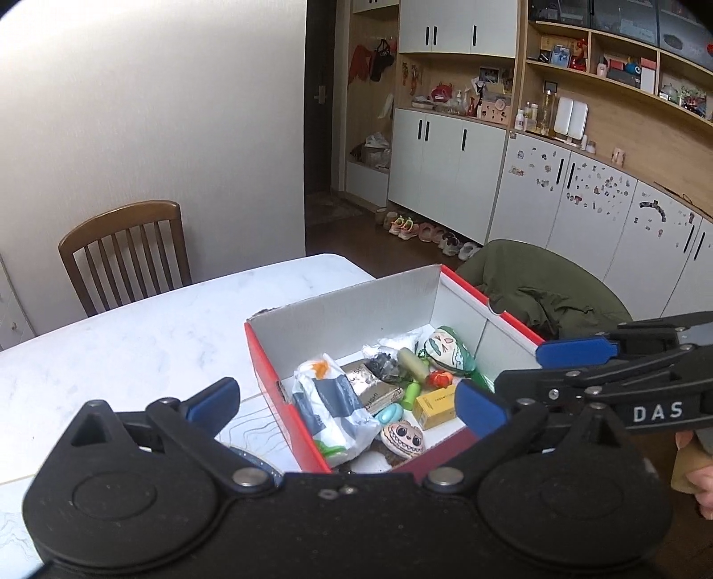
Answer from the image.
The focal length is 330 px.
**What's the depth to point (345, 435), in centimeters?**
It's roughly 28.8 centimeters from the lens.

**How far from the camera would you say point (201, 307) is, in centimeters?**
It's 52.1 centimeters away.

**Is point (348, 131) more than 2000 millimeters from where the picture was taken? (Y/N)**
Y.

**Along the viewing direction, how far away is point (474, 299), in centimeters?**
I'd say 40.8 centimeters.

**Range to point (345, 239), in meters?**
Depth: 2.427 meters.

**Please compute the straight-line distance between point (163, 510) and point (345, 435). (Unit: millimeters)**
They're about 259 millimeters apart.

